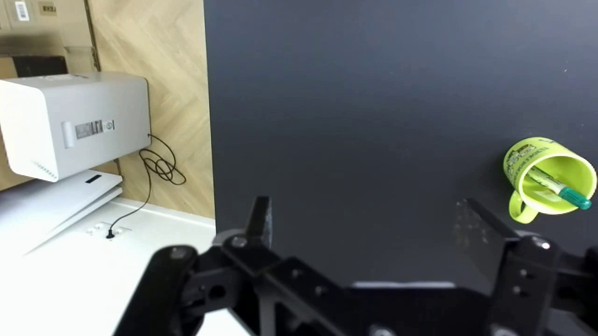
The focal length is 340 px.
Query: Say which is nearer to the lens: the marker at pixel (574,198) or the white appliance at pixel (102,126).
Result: The marker is closer.
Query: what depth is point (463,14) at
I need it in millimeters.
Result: I'd say 502mm.
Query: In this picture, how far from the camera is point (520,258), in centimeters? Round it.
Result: Its depth is about 10cm.
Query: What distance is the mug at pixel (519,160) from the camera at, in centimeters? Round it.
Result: 49cm.
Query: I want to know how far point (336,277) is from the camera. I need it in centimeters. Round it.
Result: Roughly 72cm from the viewpoint.
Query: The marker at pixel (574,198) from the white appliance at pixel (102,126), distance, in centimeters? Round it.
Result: approx 147cm
